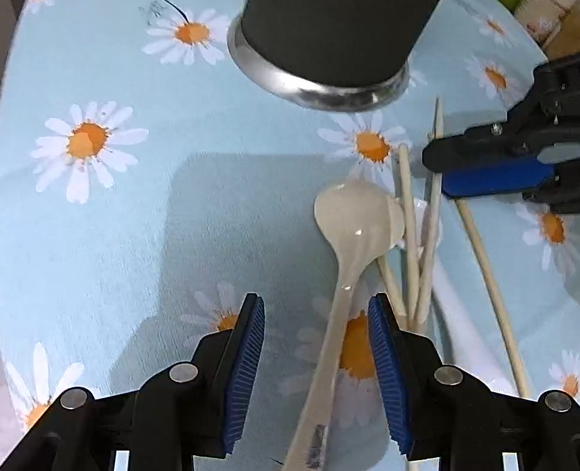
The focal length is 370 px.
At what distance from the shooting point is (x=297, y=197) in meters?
0.17

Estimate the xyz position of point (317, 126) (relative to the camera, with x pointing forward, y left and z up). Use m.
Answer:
(0.192, -0.014, 0.058)

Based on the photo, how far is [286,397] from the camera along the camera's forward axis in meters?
0.14

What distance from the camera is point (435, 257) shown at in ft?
0.56

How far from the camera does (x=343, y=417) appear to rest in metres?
0.14

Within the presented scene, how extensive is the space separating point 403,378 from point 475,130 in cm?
11.4

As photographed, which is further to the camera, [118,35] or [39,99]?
[118,35]

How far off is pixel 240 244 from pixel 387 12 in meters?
0.13

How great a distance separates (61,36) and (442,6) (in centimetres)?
32.8

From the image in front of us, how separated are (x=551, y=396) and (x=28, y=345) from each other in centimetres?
17.8

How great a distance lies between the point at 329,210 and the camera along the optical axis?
0.16m

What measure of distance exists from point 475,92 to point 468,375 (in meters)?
0.23

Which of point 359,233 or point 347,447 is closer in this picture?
point 347,447

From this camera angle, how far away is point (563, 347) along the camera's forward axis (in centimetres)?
16.6

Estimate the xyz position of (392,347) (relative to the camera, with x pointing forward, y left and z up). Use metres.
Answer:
(0.092, -0.026, -0.030)

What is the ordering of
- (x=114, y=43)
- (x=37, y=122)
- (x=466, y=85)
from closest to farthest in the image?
(x=37, y=122) → (x=114, y=43) → (x=466, y=85)

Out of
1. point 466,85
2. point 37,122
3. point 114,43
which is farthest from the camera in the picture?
point 466,85

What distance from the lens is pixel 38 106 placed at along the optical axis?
0.17 metres

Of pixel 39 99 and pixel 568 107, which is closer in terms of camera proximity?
pixel 568 107

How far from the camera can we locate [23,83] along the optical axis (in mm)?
169

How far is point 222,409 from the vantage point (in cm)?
7.4

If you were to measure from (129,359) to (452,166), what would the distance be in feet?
0.53

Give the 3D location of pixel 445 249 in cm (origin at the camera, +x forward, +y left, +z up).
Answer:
(17.6, -7.8, -0.8)
